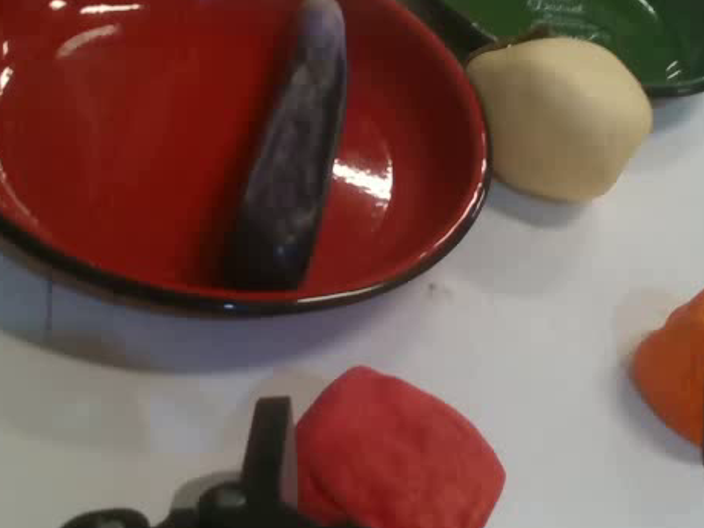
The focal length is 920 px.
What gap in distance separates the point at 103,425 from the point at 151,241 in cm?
8.4

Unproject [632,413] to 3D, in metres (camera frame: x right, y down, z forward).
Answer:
(0.114, 0.061, 0.385)

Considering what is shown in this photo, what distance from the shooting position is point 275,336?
1.177ft

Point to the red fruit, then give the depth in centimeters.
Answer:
[399, 464], 26.6 centimeters

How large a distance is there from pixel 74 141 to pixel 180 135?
46 mm

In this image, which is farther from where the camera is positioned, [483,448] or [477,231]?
[477,231]

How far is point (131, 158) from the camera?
0.396 metres

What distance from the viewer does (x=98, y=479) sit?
303 mm

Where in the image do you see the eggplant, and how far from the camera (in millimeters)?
(293, 149), 376 millimeters

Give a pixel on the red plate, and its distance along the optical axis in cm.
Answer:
(48, 89), 40.6 cm

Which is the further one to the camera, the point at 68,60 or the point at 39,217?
the point at 68,60

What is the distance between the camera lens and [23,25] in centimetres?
41.6

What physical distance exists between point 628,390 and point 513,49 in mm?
169

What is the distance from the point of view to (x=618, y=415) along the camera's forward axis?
383 mm

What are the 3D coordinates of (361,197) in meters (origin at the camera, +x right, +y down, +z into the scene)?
(0.004, -0.030, 0.418)

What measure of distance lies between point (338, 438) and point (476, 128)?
0.653ft

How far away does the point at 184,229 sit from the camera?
379 mm

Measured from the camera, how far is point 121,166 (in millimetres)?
392

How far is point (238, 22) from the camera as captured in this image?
0.471 metres

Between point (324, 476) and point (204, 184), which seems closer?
point (324, 476)
